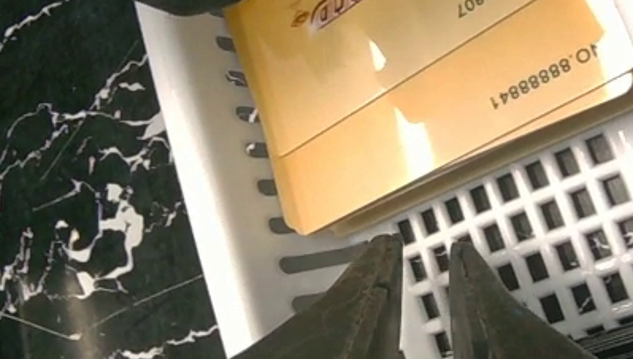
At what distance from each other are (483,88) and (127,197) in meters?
0.143

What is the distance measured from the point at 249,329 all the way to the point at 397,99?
5.8 centimetres

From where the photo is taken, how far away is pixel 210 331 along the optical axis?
215 millimetres

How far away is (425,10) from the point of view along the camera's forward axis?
0.142 meters

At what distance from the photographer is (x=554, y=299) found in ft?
0.486

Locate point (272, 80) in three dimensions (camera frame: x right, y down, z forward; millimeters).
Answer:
(-10, -24, 168)

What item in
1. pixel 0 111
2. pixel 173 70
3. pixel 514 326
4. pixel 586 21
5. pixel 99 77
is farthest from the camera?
pixel 0 111

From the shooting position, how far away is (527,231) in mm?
153

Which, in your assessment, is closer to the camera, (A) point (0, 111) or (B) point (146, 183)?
(B) point (146, 183)

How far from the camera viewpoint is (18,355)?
0.907 feet

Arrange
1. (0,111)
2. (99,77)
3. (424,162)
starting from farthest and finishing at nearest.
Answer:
1. (0,111)
2. (99,77)
3. (424,162)

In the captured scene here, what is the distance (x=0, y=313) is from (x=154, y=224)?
93 millimetres

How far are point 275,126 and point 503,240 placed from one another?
60 mm

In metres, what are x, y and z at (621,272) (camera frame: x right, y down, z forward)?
(0.065, 0.020, 0.138)

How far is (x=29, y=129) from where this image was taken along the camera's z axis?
275mm

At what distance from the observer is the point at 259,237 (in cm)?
15.8

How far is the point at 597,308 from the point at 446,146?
4.8 cm

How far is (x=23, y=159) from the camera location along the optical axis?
27.7 centimetres

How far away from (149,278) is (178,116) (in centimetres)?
8.6

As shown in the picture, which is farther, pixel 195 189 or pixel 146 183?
pixel 146 183

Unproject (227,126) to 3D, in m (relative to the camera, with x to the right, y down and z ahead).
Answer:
(-0.020, -0.012, 0.164)

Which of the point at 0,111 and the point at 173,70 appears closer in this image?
the point at 173,70

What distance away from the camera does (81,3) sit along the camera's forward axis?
25.7 cm
